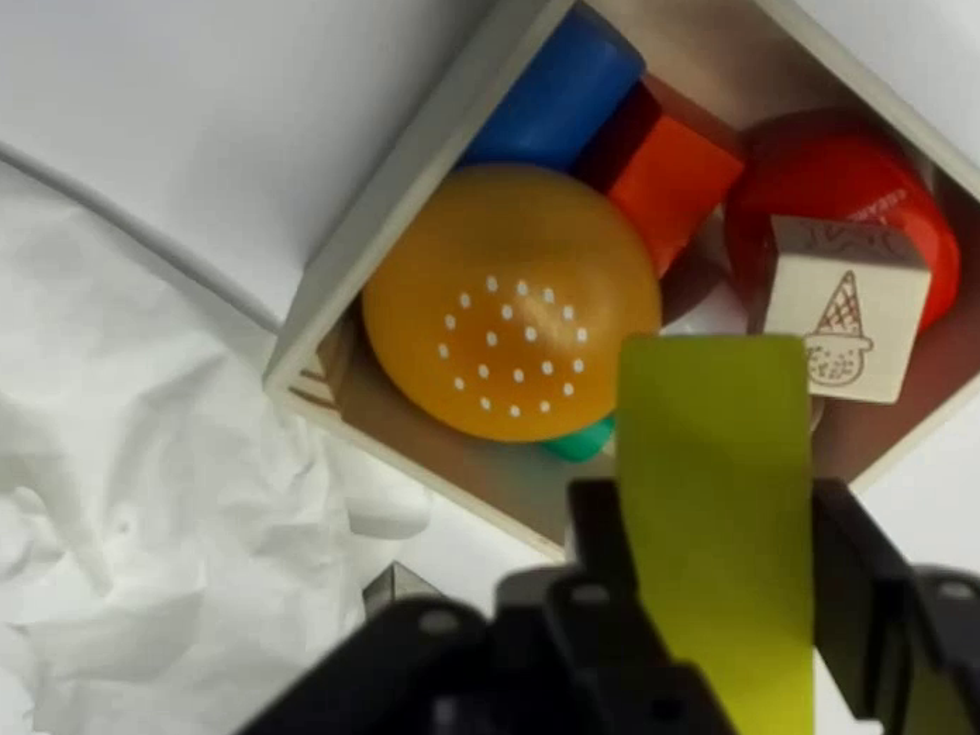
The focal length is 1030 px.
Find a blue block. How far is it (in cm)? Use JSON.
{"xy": [586, 69], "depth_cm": 22.5}
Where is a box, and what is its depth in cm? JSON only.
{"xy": [311, 369], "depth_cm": 22.5}
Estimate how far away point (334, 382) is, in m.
0.23
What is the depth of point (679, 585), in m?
0.15
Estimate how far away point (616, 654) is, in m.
0.11
